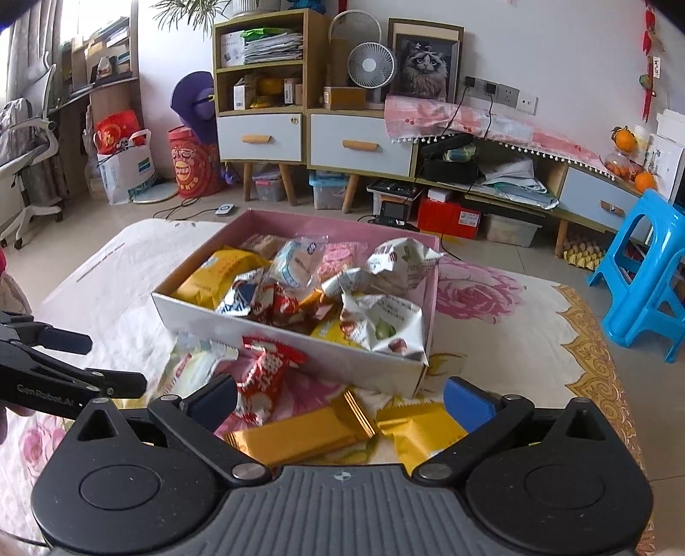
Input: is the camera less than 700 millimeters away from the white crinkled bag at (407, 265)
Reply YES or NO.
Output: YES
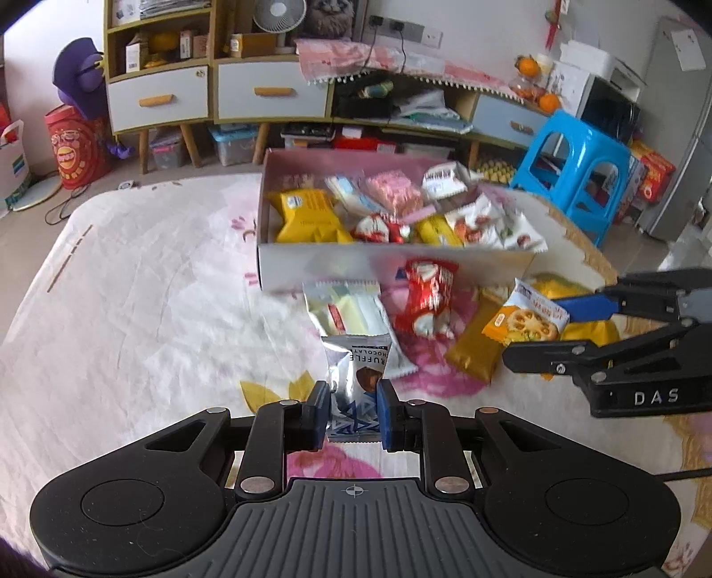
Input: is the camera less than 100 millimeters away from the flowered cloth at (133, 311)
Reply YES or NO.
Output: NO
